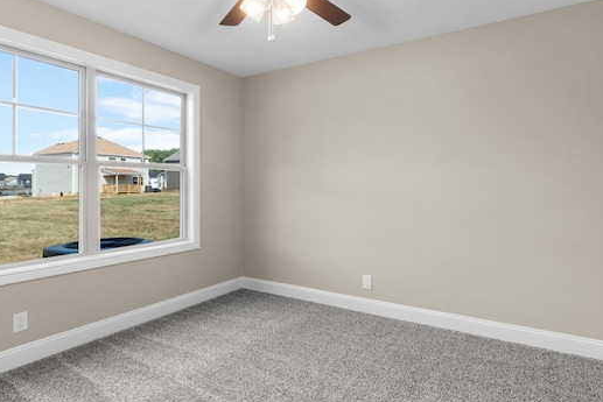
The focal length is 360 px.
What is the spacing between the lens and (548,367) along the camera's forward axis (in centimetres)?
240

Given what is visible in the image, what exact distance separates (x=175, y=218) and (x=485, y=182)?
9.91ft

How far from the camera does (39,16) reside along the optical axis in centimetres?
258

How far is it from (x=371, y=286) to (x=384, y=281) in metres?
0.15

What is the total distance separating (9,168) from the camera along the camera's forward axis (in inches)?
103

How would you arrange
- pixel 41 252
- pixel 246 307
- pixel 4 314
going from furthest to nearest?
pixel 246 307 → pixel 41 252 → pixel 4 314

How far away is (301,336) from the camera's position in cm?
297

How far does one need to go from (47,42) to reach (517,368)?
398cm

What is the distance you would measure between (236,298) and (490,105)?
3.08 meters

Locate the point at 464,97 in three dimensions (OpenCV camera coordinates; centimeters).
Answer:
(136, -86, 296)

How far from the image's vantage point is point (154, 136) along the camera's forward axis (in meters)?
3.52

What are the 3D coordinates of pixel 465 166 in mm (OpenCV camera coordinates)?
(1379, -293, 2983)

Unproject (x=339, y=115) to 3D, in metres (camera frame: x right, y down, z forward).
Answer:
(0.39, -0.86, 3.64)

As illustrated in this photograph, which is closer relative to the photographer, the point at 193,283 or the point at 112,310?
the point at 112,310

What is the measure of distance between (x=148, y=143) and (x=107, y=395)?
217cm

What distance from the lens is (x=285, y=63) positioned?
3.82m

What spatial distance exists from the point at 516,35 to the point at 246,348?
3.17m

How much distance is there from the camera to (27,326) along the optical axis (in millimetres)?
2541

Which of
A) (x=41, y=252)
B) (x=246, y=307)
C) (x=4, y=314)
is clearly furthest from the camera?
(x=246, y=307)

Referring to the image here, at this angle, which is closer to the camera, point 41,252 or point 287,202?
point 41,252

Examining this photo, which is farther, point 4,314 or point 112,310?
point 112,310

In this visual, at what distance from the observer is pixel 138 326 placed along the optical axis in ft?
10.4

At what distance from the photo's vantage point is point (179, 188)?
150 inches
